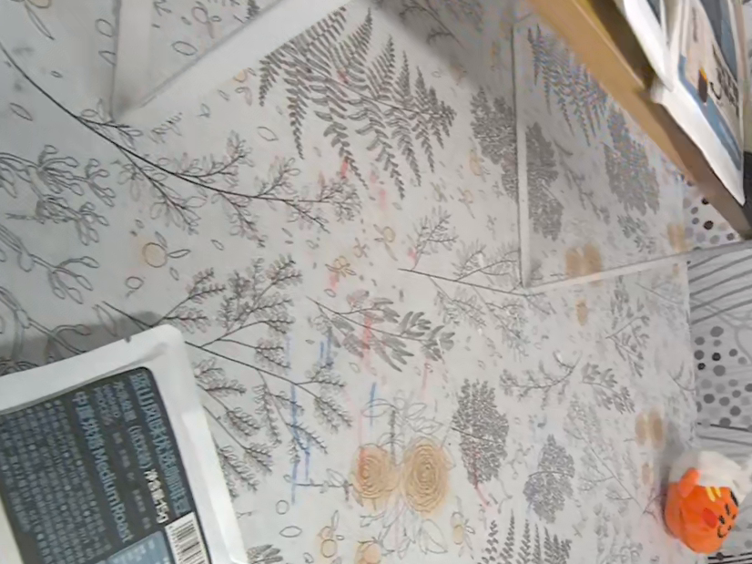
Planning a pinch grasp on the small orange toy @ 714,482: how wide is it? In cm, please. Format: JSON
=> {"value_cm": 7.1}
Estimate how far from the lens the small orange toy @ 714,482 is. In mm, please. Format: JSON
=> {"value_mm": 592}
